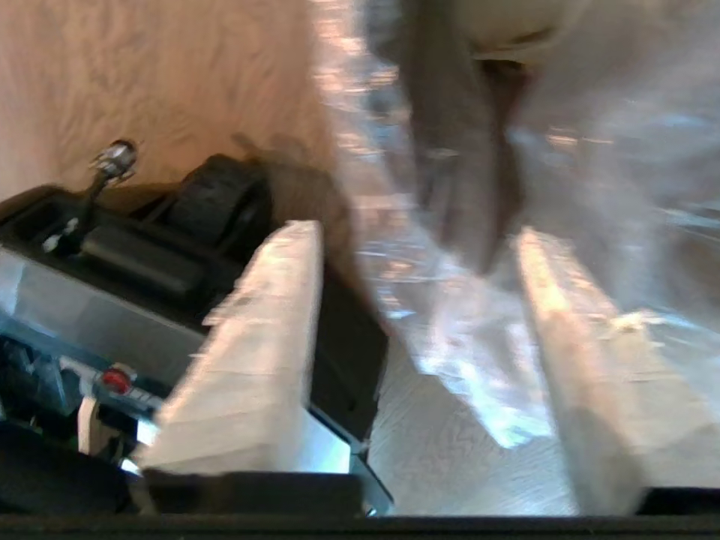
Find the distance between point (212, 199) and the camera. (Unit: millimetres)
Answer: The z-distance from the camera to point (212, 199) is 480 mm.
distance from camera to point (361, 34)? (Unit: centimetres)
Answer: From the viewpoint of this photo, point (361, 34) is 14.8 cm away.
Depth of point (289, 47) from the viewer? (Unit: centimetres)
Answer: Measured from the camera, point (289, 47) is 45.3 cm away.
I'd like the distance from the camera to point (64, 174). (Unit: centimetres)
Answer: The range from the camera to point (64, 174) is 66.9 cm.
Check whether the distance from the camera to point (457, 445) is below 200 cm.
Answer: yes
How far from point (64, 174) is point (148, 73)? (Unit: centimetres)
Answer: The real-world distance between point (148, 73) and point (64, 174) is approximately 24.7 cm.
